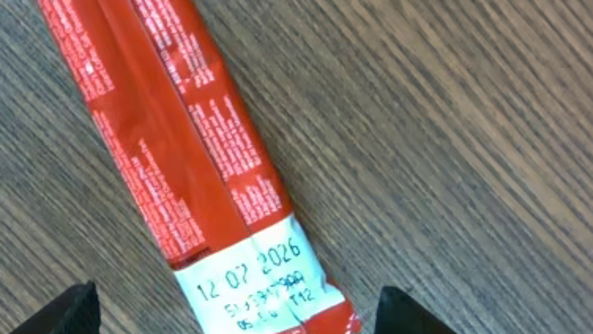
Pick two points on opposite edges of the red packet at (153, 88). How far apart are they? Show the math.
Physical size ≈ 2.9 cm
Endpoints: (94, 119), (219, 55)
Size in the image = √((219 - 94)² + (119 - 55)²) = 140 px
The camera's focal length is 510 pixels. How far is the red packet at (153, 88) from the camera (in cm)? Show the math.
Distance = focal length × physical size / size in the image = 510 × 2.9 / 140 = 10.6 cm
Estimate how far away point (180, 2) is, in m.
0.107
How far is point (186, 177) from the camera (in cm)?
10.8
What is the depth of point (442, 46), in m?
0.117
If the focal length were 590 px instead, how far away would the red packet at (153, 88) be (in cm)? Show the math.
Distance = focal length × physical size / size in the image = 590 × 2.9 / 140 = 12.2 cm
